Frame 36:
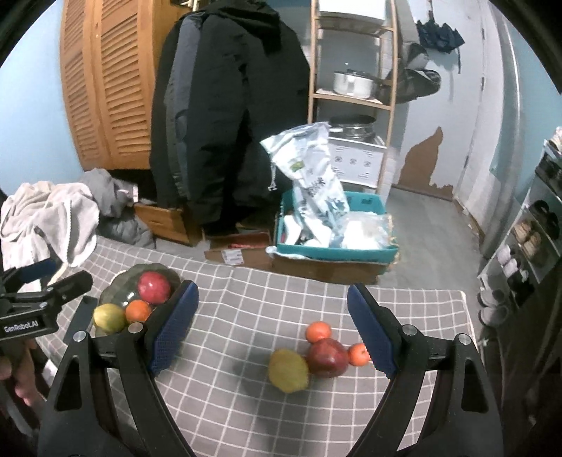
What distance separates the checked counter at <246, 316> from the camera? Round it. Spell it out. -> thirty-nine centimetres
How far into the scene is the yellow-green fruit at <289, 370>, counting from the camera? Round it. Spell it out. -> twenty-seven centimetres
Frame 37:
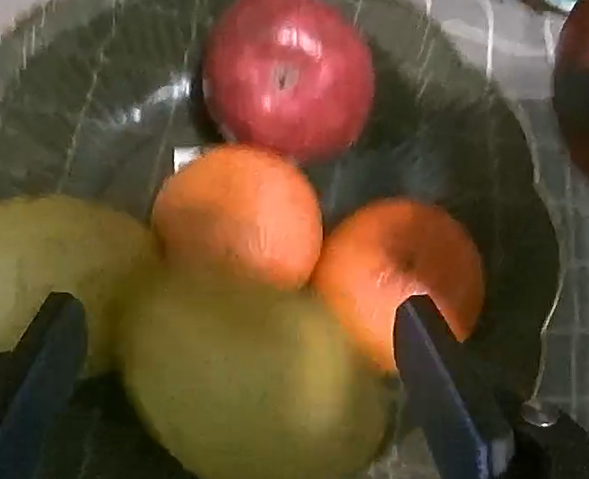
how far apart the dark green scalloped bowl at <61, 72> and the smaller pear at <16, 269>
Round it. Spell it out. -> ten centimetres
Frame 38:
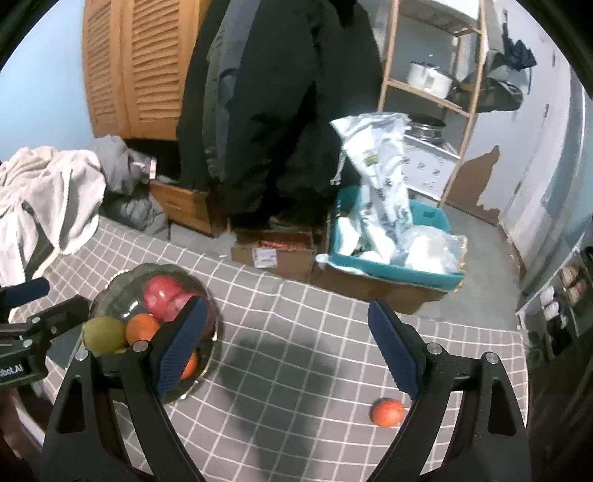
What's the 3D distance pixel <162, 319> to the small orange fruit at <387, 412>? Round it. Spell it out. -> thirty-four centimetres
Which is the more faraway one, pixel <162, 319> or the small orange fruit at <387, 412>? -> pixel <162, 319>
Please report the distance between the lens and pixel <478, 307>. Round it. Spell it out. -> seventy-seven centimetres
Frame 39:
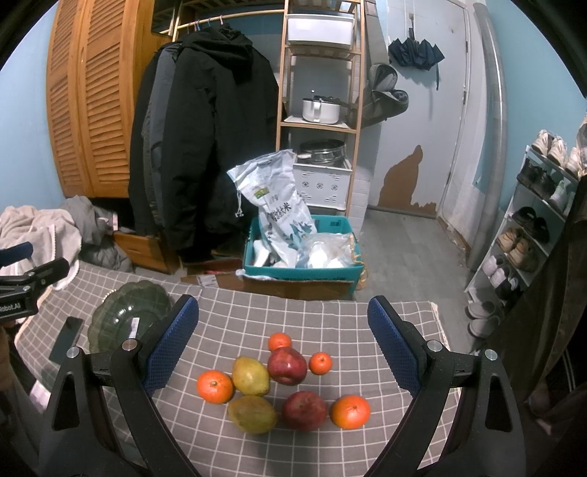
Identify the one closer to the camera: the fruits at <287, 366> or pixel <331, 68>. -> the fruits at <287, 366>
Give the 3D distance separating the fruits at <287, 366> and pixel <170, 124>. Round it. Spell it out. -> sixty-seven centimetres
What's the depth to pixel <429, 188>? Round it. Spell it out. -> one hundred fifty-two centimetres
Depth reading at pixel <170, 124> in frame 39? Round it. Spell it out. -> fifty-four centimetres
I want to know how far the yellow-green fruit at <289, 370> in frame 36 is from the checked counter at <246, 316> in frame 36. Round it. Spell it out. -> fifteen centimetres
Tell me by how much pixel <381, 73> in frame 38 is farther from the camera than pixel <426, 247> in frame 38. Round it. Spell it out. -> eleven centimetres
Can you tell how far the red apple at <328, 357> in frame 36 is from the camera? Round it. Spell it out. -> twenty-eight centimetres
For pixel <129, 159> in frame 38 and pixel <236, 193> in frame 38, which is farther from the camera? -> pixel <129, 159> in frame 38
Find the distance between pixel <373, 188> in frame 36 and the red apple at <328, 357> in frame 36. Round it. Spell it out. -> sixty-five centimetres
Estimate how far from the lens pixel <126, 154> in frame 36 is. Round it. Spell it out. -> seventy-six centimetres
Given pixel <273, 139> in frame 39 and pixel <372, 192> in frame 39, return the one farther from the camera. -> pixel <372, 192> in frame 39
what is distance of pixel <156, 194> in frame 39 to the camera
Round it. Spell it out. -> sixty-six centimetres
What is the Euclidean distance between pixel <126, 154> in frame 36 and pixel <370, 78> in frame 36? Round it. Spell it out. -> one hundred two centimetres
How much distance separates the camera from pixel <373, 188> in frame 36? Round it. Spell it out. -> seventy-four centimetres
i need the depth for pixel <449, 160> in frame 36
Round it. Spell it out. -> one hundred twenty-one centimetres
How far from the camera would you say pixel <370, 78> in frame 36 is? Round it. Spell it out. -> fifty-seven centimetres
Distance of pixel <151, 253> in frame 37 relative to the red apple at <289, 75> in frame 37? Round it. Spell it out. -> eight centimetres
